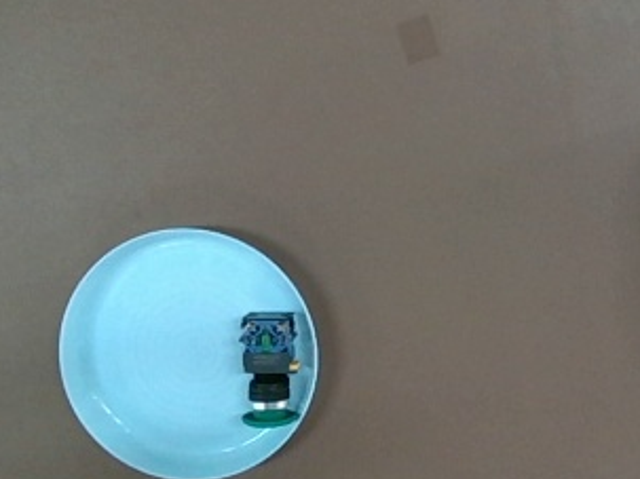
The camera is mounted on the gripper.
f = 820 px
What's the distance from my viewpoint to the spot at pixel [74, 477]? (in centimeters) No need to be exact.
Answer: 64 cm from the camera.
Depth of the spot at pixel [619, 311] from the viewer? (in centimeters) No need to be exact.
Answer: Around 57 cm.
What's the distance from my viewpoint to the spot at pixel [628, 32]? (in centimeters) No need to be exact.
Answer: Close to 55 cm.
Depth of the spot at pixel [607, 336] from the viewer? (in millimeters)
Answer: About 574 mm.
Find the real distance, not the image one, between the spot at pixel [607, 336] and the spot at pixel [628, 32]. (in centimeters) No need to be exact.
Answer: My estimate is 22 cm.
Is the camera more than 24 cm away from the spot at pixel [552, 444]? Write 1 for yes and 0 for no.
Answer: 1
